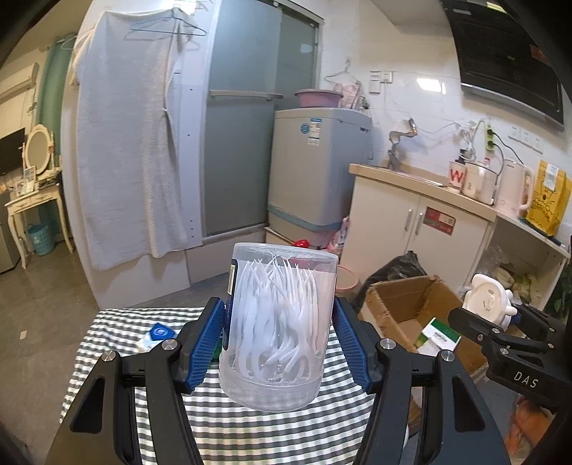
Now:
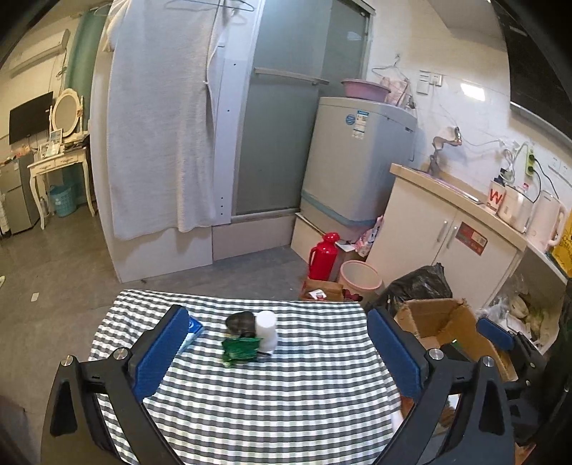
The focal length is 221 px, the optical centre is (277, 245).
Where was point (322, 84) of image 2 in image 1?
[276, 99]
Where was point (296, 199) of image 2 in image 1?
[263, 214]
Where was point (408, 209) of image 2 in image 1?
[371, 205]
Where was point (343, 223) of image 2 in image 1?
[311, 229]
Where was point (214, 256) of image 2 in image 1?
[191, 279]
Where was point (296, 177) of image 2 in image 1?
[261, 192]
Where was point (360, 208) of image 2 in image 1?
[326, 212]
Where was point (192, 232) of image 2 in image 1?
[166, 257]
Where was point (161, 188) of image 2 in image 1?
[132, 216]
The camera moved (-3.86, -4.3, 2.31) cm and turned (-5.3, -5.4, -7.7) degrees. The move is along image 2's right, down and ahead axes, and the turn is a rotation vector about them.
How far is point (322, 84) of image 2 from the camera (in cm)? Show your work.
Match in image 1: (276, 99)
Lens distortion: too large to triangulate
Depth ≈ 108.2 cm
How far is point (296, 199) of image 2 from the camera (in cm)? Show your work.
Match in image 1: (263, 214)
Lens distortion: small
Without the rotation = (263, 214) rotated by (5.3, 5.4, 7.7) degrees = (289, 193)
Parallax in x = 289 - 296 = -7 px, too small to triangulate
Depth ≈ 146.2 cm
